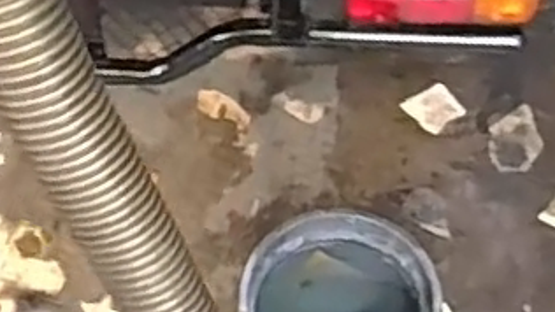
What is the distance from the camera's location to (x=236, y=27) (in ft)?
4.204

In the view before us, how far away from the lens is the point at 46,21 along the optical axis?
0.380 m

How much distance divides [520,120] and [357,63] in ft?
0.971

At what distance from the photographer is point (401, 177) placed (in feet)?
5.698

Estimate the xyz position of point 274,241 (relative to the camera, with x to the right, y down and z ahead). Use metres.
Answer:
(-0.004, 0.121, 1.455)

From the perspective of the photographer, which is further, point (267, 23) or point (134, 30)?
point (134, 30)

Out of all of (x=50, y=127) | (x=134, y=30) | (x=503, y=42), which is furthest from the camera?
(x=134, y=30)

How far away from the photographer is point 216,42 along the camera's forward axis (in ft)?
4.111

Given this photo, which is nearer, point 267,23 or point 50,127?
point 50,127

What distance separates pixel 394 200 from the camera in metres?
1.700

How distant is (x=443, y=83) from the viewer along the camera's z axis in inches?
71.40

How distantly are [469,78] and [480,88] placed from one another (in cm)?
2.7

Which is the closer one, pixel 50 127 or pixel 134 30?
pixel 50 127

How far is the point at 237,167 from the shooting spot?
172.1 cm

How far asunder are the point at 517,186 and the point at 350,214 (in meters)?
0.390

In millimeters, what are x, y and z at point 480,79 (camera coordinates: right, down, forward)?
(354, -133, 1825)

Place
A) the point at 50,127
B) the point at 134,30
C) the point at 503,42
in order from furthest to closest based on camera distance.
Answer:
the point at 134,30 → the point at 503,42 → the point at 50,127

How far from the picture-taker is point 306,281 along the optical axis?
1490 mm

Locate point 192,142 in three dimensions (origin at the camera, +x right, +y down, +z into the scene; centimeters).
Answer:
(-14.3, -2.2, 171.7)

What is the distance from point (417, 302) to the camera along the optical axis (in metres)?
1.437

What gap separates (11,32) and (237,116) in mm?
1409

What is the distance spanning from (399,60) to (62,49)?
148.2 cm

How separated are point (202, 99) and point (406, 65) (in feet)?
1.196
